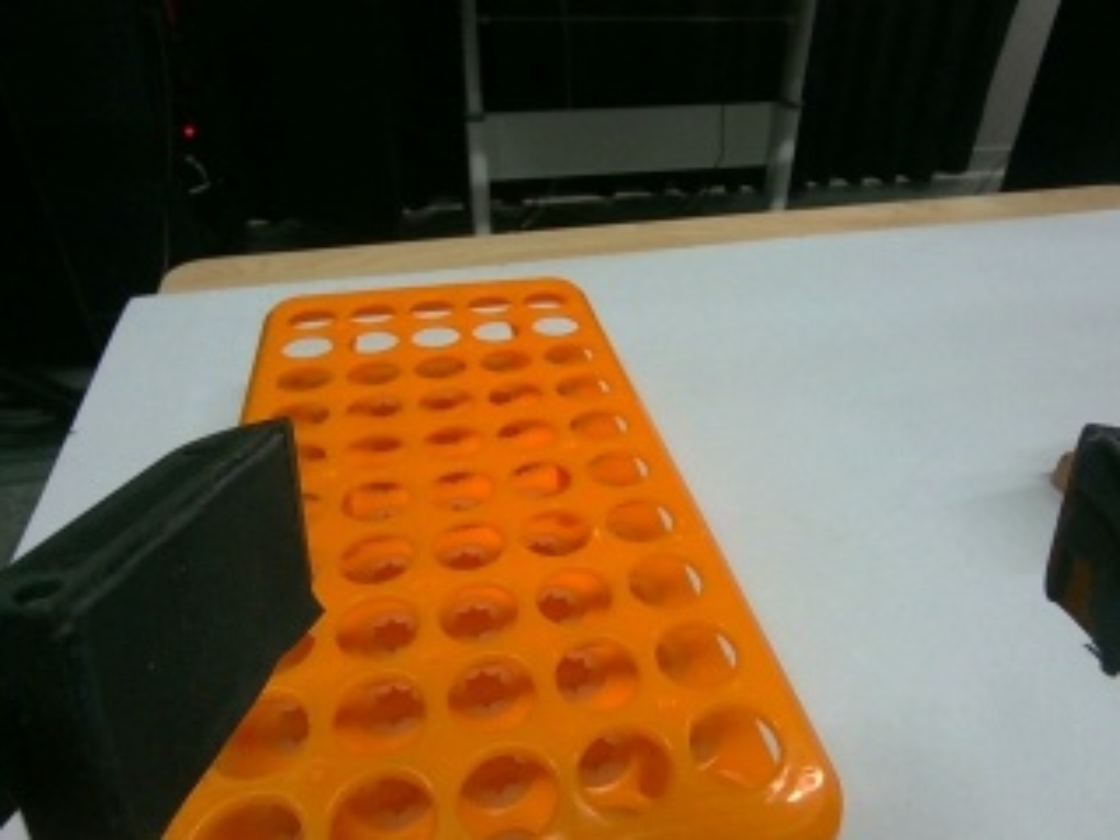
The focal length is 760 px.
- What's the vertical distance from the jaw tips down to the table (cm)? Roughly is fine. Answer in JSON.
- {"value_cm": 12}
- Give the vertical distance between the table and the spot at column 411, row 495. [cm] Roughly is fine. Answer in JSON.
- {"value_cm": 5}
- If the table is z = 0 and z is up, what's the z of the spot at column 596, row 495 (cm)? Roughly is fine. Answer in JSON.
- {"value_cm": 5}
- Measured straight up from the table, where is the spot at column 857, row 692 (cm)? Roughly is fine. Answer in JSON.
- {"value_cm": 0}
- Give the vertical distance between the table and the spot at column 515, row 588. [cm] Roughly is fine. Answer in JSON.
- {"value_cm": 5}
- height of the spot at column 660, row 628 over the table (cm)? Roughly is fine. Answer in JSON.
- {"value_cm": 5}
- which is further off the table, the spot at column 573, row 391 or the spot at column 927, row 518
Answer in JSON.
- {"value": "spot at column 573, row 391"}
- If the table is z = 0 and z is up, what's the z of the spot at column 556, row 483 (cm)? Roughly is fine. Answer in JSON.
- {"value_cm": 5}
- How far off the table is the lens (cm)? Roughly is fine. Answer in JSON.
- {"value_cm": 19}
